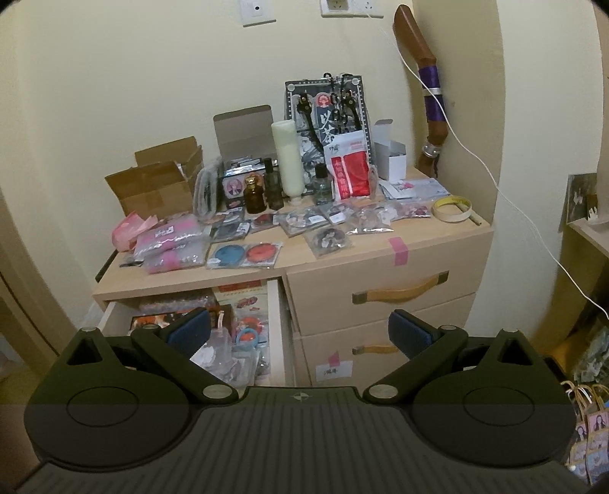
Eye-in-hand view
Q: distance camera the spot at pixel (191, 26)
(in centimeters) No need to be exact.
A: 53 centimeters or so.
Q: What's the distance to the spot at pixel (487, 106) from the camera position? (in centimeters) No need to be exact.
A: About 43 centimeters from the camera.
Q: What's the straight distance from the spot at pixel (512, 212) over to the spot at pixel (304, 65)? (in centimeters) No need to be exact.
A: It's about 61 centimeters.
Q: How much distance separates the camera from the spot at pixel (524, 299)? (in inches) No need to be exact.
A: It's 27 inches away.
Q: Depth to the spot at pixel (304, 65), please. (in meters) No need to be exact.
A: Maybe 0.62 meters.
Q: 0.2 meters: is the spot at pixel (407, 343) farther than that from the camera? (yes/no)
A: No.
